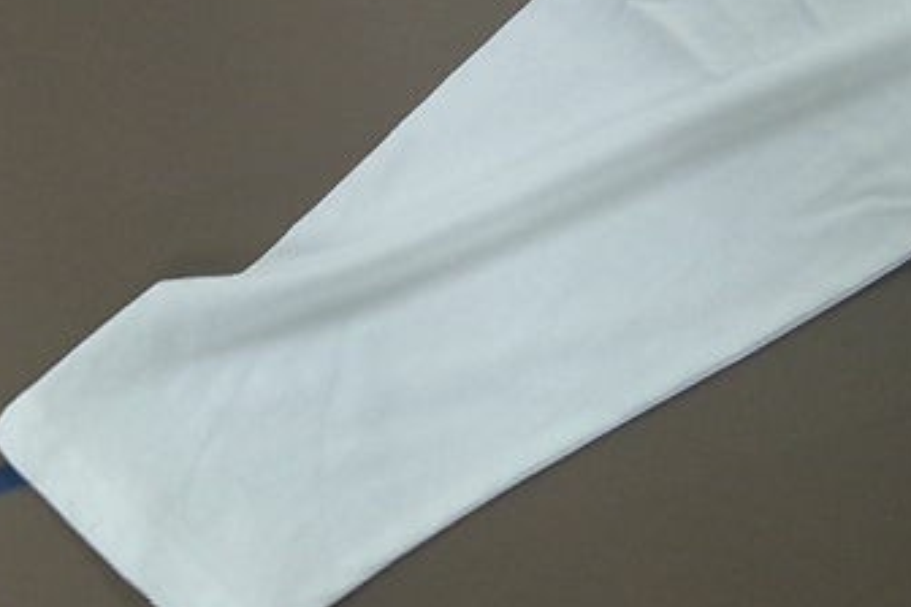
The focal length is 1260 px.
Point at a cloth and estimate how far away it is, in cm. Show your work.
Position in the image: (858, 23)
Edge pixels: (524, 10), (739, 355)
Size in the image = √((739 − 524)² + (355 − 10)²) = 407 px
Real size ≈ 15.7 cm
Depth = focal length × real size ÷ size in the image = 1260 × 15.7 ÷ 407 = 48.6 cm
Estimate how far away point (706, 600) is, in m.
0.448
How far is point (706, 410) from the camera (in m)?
0.461
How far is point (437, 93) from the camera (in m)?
0.488
